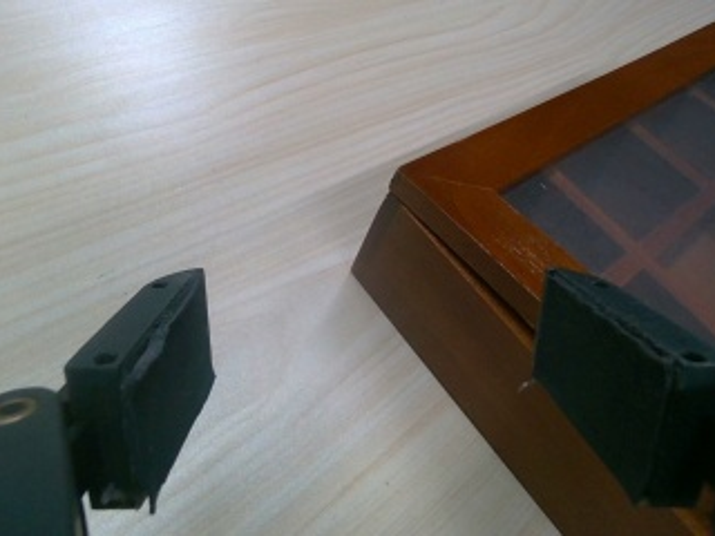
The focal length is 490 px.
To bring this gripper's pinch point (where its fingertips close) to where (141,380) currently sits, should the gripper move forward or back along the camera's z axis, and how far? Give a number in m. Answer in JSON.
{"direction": "back", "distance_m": 0.046}

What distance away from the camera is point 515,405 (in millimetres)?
159

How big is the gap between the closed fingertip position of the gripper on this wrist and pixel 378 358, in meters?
0.08

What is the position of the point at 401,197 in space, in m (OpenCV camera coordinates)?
(0.014, -0.023, 0.162)

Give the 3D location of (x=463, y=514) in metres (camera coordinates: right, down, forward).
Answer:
(0.035, 0.083, 0.164)

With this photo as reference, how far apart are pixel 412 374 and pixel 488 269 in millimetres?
57

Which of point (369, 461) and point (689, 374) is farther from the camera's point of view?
point (369, 461)

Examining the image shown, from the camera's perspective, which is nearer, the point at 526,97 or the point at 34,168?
the point at 34,168

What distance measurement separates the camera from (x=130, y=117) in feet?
0.71

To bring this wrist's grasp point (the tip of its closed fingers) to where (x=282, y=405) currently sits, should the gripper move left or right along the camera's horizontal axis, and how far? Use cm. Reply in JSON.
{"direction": "left", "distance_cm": 2.8}

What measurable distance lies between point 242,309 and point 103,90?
0.431 ft

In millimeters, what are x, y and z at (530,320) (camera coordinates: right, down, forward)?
(49, 15, 143)

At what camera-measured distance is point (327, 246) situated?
0.679 feet

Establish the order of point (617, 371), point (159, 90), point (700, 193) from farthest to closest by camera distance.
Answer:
point (159, 90) > point (700, 193) > point (617, 371)

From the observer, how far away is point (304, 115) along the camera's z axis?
0.812ft

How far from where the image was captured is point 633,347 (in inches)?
2.87

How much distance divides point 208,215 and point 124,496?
146 millimetres

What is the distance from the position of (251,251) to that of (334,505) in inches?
3.91

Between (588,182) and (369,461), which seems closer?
(369,461)

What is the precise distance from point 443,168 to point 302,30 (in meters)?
0.17

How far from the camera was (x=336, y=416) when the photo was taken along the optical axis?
169 mm

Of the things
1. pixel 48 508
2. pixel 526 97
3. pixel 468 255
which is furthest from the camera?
pixel 526 97

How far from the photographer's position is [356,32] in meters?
0.30

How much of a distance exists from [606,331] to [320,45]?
255 millimetres

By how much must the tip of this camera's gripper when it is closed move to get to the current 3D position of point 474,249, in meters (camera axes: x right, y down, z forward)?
(0.033, -0.013, 0.036)

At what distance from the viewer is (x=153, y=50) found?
0.24 metres

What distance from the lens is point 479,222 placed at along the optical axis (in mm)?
155
